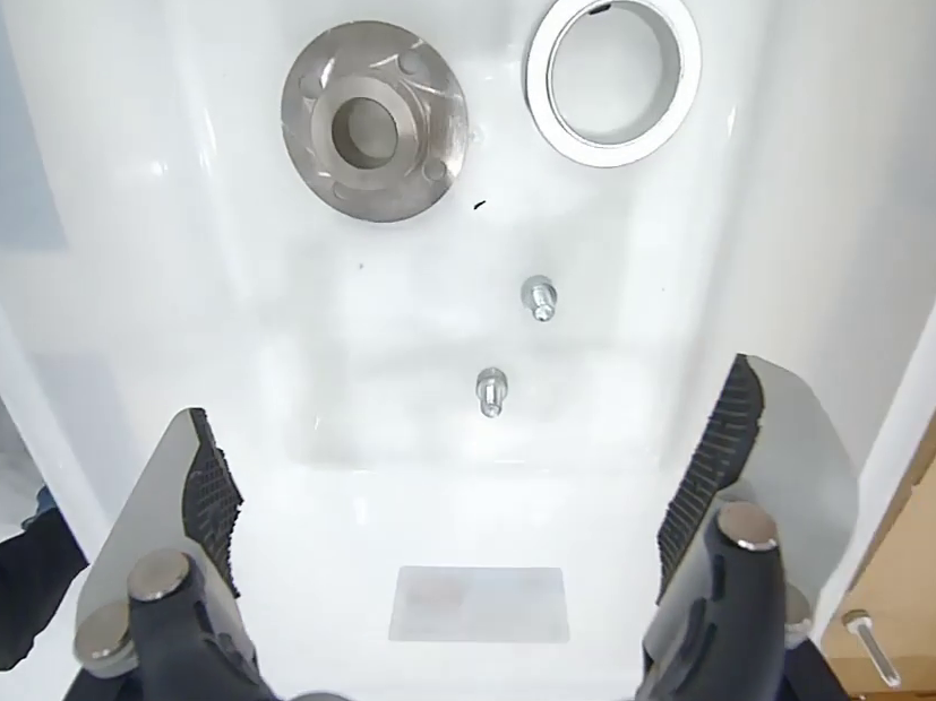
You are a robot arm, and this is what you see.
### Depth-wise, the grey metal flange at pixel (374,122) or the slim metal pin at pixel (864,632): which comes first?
The grey metal flange

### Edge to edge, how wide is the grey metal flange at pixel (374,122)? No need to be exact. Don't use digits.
Fifty-four millimetres

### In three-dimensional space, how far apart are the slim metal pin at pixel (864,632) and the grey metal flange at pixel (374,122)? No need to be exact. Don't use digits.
Three hundred fifty-three millimetres

